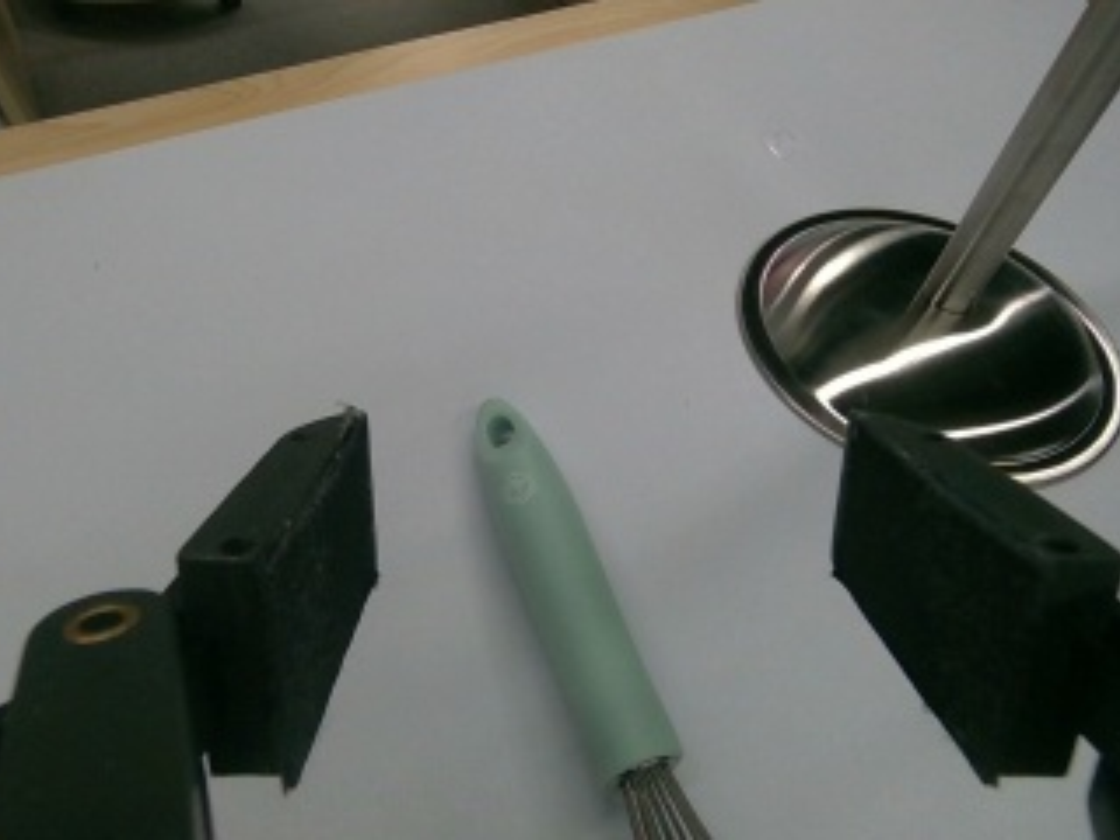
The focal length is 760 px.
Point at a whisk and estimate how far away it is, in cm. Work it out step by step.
Pixel: (558, 572)
Edge pixels: (544, 643), (618, 611)
Span in the image = sqrt((618 - 544)^2 + (643 - 611)^2) = 81 px
Real span ≈ 2.1 cm
Depth = focal length * real span / span in the image = 760 * 2.1 / 81 = 19.7 cm
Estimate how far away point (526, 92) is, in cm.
39.6
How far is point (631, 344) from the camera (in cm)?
29.2
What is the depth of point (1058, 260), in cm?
32.9
